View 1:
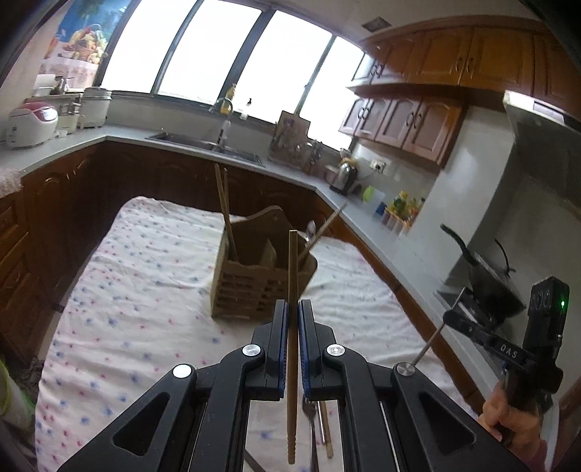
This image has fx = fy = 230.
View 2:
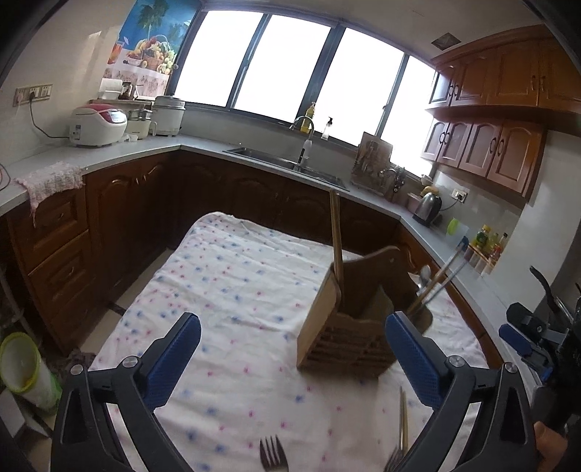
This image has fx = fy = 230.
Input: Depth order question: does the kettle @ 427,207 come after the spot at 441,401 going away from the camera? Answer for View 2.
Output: Yes.
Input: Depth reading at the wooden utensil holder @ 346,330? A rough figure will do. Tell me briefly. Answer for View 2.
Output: About 24 centimeters.
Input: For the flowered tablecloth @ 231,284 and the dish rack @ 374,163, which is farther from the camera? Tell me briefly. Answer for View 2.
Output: The dish rack, I'd say.
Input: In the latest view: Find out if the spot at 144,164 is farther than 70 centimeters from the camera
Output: Yes.
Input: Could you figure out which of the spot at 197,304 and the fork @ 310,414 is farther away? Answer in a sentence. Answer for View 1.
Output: The more distant is the spot at 197,304.
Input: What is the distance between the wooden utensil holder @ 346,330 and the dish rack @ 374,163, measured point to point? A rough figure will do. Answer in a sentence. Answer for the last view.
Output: I'd say 153 centimeters.
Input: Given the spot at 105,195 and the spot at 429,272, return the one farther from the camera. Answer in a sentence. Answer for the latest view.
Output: My answer is the spot at 105,195.
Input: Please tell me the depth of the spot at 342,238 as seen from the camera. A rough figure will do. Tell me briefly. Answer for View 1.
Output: Depth: 108 centimeters.
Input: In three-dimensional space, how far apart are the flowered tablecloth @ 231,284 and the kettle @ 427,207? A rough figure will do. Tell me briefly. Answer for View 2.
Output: Somewhere around 139 centimeters.
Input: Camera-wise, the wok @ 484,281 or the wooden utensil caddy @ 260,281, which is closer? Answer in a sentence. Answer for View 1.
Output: I'd say the wooden utensil caddy.
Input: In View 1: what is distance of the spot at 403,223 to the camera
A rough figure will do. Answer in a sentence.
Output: It's roughly 115 centimeters from the lens.
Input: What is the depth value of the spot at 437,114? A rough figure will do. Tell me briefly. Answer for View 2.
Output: Close to 137 centimeters.
